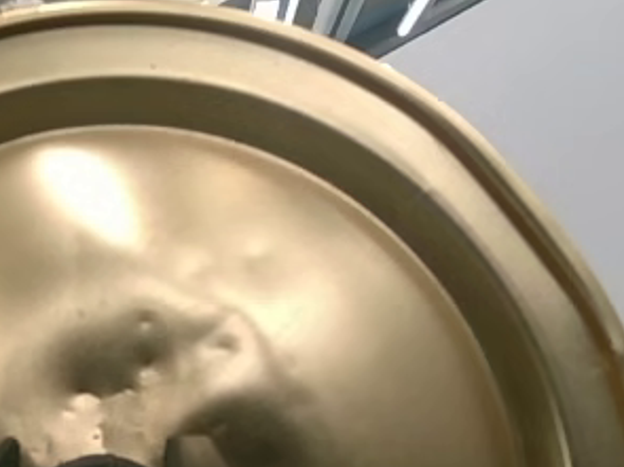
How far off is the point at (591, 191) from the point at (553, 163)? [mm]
23 mm.
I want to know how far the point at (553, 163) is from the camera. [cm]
42.4 cm.
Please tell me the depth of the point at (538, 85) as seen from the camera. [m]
0.429 m.
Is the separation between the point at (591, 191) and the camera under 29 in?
Yes.
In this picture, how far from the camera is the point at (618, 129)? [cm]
43.2 cm.
